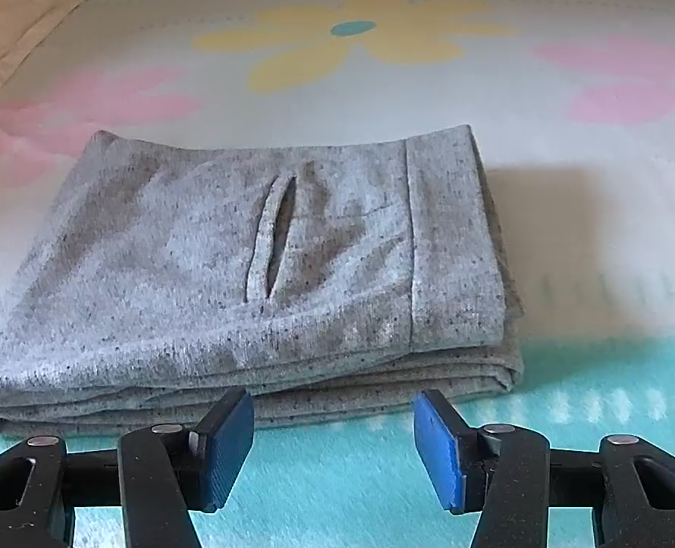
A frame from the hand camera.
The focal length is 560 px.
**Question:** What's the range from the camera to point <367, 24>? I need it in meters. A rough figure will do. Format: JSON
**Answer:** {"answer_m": 0.63}

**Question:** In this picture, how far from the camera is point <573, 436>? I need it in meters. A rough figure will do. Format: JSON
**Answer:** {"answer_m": 0.26}

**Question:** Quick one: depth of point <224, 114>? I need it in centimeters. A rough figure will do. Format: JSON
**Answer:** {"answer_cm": 52}

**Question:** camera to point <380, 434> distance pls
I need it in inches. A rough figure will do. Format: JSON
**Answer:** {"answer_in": 11}

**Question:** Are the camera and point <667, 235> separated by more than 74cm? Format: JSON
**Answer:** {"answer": false}

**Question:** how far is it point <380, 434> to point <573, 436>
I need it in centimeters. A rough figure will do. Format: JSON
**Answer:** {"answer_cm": 10}

